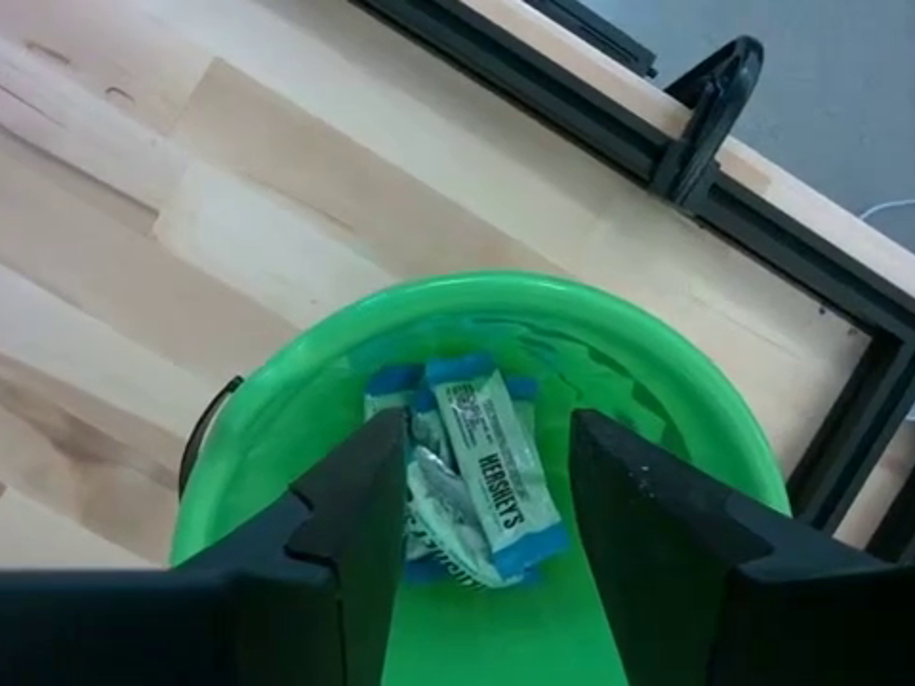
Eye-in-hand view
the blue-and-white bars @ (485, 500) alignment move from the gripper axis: right: 6 millimeters, then down: 95 millimeters
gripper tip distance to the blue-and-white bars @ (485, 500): 153 millimeters
